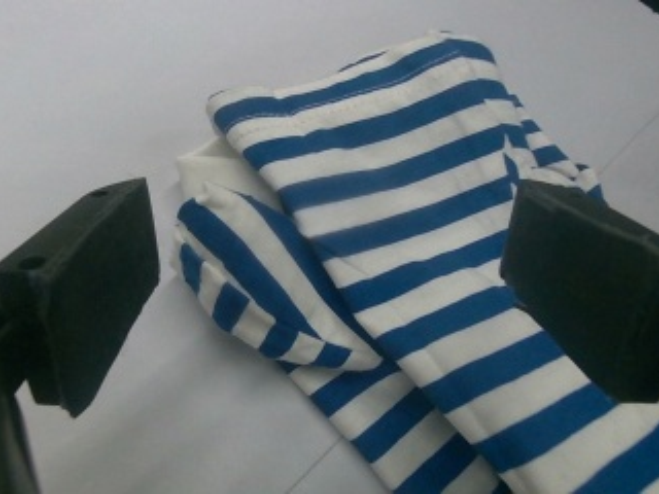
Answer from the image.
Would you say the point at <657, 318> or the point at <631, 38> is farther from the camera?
The point at <631, 38>
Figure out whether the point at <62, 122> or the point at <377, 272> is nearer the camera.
The point at <377, 272>
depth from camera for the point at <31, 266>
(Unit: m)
0.066 m
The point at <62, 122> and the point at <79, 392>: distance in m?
0.142 m
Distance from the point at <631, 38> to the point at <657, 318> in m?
0.321 m
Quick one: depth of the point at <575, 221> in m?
0.082 m
